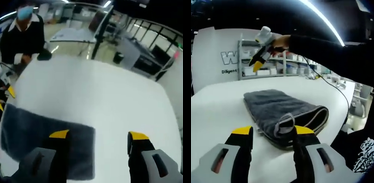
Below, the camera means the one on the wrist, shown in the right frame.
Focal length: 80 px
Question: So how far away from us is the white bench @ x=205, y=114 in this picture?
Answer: ~7.0in

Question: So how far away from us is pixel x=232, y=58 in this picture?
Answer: ~84.6in

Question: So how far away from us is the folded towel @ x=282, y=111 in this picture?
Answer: ~8.4in

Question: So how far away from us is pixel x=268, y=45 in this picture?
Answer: ~11.3in

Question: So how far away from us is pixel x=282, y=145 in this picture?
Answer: ~4.8in

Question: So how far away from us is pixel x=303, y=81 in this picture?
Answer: ~37.8in

